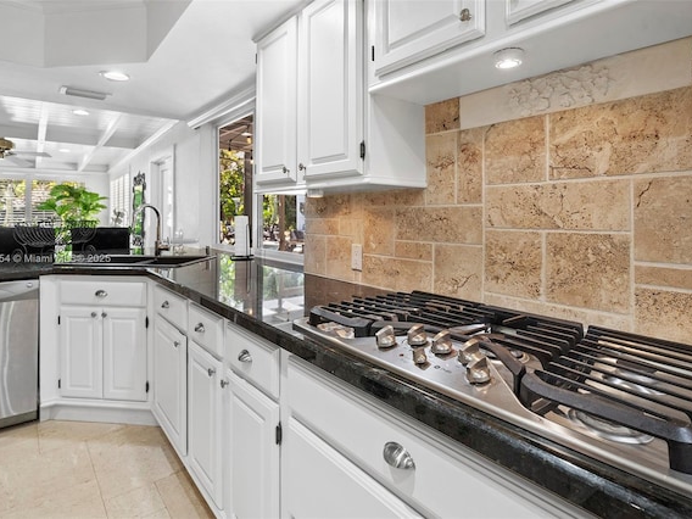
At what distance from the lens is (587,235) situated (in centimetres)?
122

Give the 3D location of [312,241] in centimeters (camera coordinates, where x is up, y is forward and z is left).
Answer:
(9, 235, 18)

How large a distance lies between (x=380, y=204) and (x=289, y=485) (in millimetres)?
1141

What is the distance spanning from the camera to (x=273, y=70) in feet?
6.76

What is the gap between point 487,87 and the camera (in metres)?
1.43

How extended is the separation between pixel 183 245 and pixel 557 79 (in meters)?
3.72

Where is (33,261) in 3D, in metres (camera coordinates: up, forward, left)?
(-0.01, 2.85, 2.03)

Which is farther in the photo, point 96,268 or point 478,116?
point 96,268

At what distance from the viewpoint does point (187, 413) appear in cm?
193

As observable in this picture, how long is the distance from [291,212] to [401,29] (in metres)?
1.78

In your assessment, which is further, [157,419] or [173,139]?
[173,139]

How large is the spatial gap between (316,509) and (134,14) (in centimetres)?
280

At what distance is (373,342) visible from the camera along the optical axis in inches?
39.7

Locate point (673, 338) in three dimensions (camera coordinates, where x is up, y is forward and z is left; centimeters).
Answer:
(-19, 107, -80)

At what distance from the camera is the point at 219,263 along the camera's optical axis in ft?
9.18

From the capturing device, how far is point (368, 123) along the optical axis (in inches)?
60.1

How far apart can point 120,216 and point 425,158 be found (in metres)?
4.22

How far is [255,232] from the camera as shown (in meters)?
3.43

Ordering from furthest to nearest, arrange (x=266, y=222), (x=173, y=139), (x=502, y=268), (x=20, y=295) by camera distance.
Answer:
(x=173, y=139) → (x=266, y=222) → (x=20, y=295) → (x=502, y=268)

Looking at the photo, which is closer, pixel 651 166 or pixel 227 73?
pixel 651 166

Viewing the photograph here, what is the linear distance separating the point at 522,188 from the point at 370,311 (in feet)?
2.02

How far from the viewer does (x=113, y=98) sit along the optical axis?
10.9 ft

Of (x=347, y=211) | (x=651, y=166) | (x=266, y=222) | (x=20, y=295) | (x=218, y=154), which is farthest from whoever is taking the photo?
(x=218, y=154)
